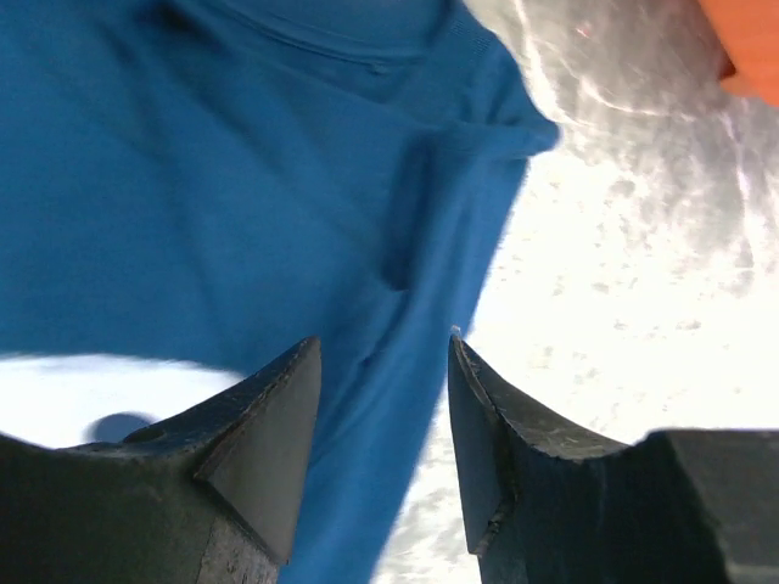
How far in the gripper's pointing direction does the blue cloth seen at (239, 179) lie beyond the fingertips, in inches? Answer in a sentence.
Moving straight along its axis, the tool tip reaches the level of the blue cloth seen at (239, 179) after 2.8 in.
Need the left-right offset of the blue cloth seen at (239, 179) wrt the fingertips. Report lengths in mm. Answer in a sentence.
Lining my fingers up with the blue cloth seen at (239, 179) takes a sideways move of 58 mm left.
